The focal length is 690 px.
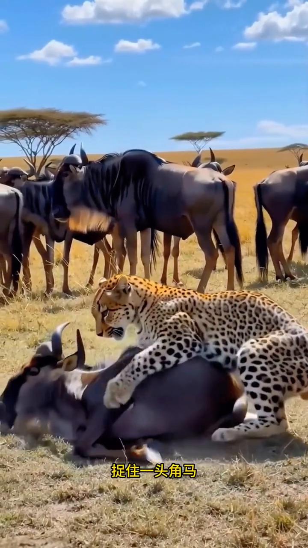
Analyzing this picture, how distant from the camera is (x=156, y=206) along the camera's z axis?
8.80m

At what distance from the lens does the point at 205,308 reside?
163 inches

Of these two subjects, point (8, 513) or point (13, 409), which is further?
point (13, 409)

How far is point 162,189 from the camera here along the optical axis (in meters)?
8.77

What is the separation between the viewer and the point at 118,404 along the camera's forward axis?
3758 millimetres

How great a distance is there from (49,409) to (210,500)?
4.14 ft

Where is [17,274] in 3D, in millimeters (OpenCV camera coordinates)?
(-1716, 3, 8625)

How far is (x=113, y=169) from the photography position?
30.2ft

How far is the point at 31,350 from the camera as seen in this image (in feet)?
19.9

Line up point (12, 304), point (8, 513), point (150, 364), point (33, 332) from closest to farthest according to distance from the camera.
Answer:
point (8, 513), point (150, 364), point (33, 332), point (12, 304)

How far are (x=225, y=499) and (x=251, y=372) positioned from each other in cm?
79

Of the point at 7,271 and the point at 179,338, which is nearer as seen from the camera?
the point at 179,338

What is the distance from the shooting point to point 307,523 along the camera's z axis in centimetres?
290

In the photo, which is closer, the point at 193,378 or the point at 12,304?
the point at 193,378

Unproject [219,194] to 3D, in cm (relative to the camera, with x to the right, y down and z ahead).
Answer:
(82, -99, 854)

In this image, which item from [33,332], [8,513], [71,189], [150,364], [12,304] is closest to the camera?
[8,513]

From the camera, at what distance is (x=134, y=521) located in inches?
115

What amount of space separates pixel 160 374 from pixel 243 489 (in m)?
0.86

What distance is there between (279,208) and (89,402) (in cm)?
628

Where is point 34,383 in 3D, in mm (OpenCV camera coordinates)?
(-715, 651, 4094)

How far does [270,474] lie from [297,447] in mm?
380

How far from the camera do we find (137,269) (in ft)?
35.9

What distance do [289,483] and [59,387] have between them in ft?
4.69
